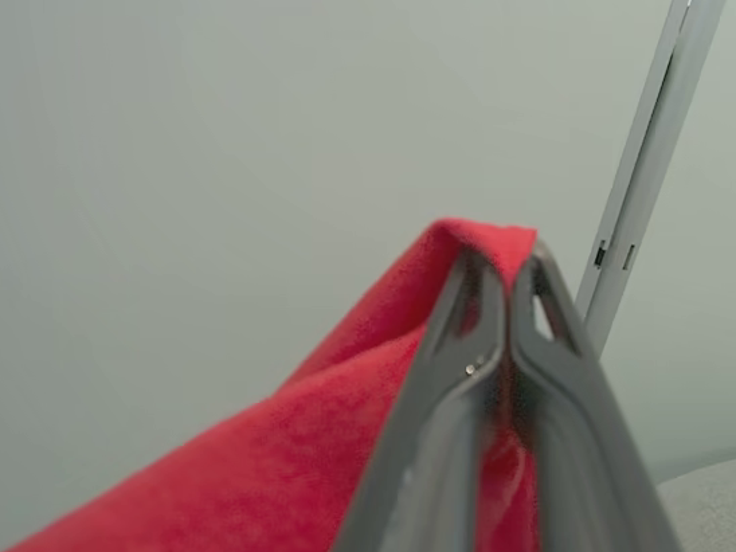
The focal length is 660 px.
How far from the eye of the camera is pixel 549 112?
0.656 meters

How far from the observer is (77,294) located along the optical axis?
0.546 m

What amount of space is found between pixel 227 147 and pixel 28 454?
11.67 inches

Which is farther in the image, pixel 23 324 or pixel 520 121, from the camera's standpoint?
pixel 520 121

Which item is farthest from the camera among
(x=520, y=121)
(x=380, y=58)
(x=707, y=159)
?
(x=707, y=159)

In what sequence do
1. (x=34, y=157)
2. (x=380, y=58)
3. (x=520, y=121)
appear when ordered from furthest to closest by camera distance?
1. (x=520, y=121)
2. (x=380, y=58)
3. (x=34, y=157)

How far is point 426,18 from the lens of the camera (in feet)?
1.834

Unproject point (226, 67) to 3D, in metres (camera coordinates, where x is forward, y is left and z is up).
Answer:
(0.514, 0.106, 0.160)

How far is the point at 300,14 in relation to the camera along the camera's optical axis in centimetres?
51.6

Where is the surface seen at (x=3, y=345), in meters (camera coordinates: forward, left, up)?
(0.541, 0.269, -0.051)

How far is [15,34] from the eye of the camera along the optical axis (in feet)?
1.491

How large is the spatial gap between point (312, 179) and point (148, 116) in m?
0.140

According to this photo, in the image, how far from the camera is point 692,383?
959 mm

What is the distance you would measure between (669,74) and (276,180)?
1.565ft

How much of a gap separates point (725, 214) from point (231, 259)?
0.662 meters

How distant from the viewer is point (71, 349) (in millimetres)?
563

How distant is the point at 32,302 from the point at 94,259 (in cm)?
5.3

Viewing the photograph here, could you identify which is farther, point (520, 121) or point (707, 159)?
point (707, 159)

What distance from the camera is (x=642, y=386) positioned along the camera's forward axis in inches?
35.68

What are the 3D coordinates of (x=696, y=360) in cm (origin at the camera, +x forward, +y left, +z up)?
(94.4, -50.0, -13.2)

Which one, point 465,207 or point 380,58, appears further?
point 465,207

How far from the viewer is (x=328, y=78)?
548mm

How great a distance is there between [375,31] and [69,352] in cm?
35.6
